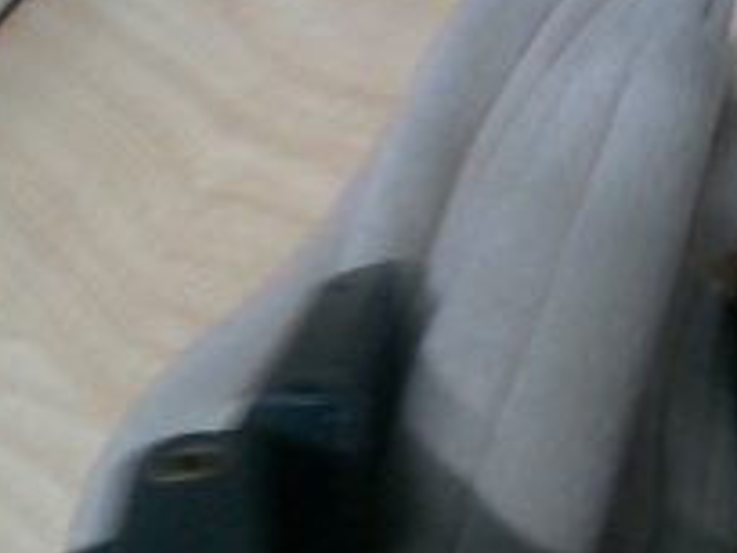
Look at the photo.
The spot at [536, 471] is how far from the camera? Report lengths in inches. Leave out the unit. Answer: 2.9
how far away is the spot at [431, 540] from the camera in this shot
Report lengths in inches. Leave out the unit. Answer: 3.0
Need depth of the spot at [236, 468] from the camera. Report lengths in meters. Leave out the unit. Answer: 0.066
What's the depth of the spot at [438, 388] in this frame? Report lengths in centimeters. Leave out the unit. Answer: 8.1
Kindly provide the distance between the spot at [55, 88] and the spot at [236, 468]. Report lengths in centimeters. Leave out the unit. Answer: 18.5
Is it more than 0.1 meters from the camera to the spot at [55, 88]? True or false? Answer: True
